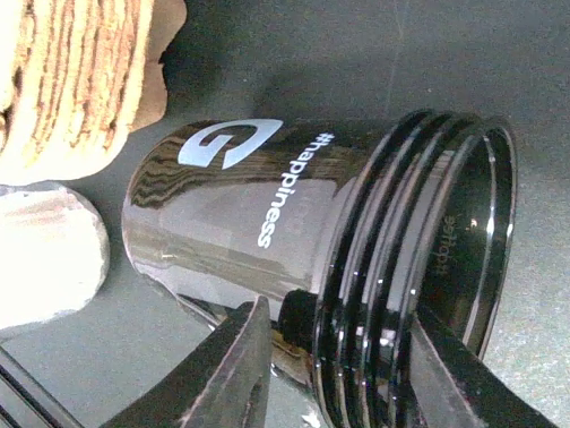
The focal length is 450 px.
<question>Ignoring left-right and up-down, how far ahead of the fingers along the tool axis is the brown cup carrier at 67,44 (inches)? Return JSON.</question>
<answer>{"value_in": 2.4}</answer>
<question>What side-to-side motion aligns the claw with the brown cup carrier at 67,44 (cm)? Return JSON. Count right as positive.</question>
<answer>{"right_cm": -8.1}</answer>
